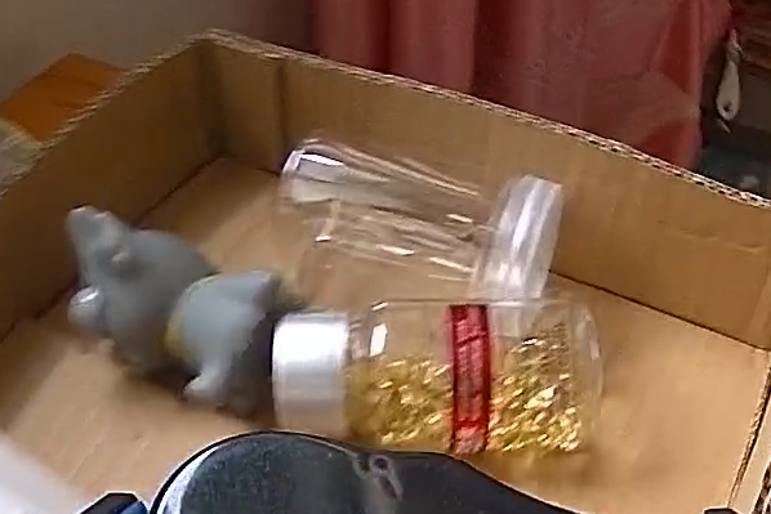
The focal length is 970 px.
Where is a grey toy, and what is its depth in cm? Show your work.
Pixel: (150, 289)
Opposite edges: (143, 373), (192, 247)
Size in the image = √((192 − 143)² + (373 − 247)²) = 135 px
Actual size ≈ 4.2 cm
Depth = focal length × actual size ÷ size in the image = 970 × 4.2 ÷ 135 = 30.2 cm
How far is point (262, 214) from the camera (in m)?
0.374
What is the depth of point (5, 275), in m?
0.308
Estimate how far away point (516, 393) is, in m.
0.274
